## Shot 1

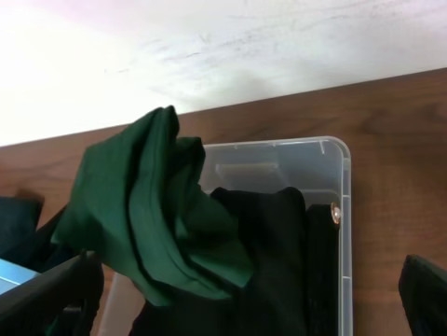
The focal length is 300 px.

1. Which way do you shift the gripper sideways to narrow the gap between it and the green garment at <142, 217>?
left
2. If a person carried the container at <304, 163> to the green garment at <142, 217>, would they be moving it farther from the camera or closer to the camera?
closer
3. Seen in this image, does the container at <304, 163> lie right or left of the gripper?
right
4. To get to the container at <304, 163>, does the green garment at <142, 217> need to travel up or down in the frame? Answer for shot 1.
up
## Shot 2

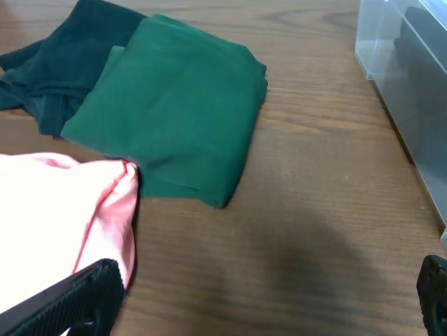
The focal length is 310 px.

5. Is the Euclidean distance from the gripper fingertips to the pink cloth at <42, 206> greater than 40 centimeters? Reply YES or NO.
NO
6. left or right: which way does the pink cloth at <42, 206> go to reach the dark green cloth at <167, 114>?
right
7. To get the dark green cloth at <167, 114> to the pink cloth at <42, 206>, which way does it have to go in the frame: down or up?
down
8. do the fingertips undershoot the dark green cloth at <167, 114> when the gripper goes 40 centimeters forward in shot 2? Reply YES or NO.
NO
